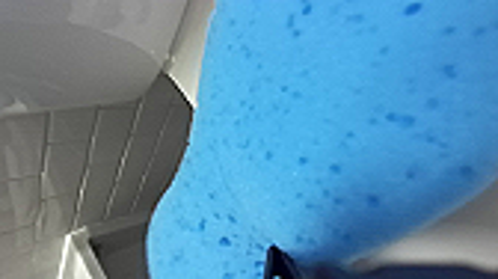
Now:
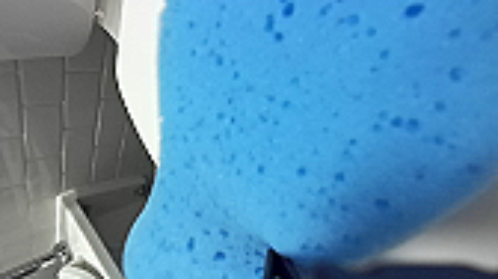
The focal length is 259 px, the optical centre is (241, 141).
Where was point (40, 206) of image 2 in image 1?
[46, 246]
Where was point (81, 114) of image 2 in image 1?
[108, 150]
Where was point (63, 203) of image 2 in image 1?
[72, 242]
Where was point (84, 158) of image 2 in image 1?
[102, 195]
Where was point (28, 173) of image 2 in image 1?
[41, 213]
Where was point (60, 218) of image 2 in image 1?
[67, 258]
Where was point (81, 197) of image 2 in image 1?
[93, 236]
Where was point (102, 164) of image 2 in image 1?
[119, 200]
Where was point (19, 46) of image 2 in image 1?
[71, 97]
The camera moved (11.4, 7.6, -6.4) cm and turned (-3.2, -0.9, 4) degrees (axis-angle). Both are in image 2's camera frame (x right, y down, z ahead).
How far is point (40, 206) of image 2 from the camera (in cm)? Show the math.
Match in image 1: (46, 246)
Lens distortion: small
With the camera's turn undone = (46, 246) rotated by (3.2, 0.9, -4) degrees = (63, 241)
Parallax in y = 241 - 206 = 35 px
Pixels from centre = 241 - 141 = 100 px
Depth = (focal length × move down - pixels from centre × move ahead) / parallax = (259 × 7.6 - 100 × (-6.4)) / 35 = (1968.4 - (-640)) / 35 = 2608.4 / 35 = 74.5 cm
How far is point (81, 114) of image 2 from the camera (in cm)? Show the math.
Match in image 1: (108, 150)
Lens distortion: small
With the camera's turn undone = (108, 150) rotated by (3.2, 0.9, -4) degrees = (114, 145)
Parallax in x = 114 - 81 = 33 px
Pixels from centre = 114 - 241 = -127 px
Depth = (focal length × move right - pixels from centre × move ahead) / parallax = (259 × 11.4 - (-127) × (-6.4)) / 33 = (2952.6 - 812.8) / 33 = 2139.8 / 33 = 64.8 cm
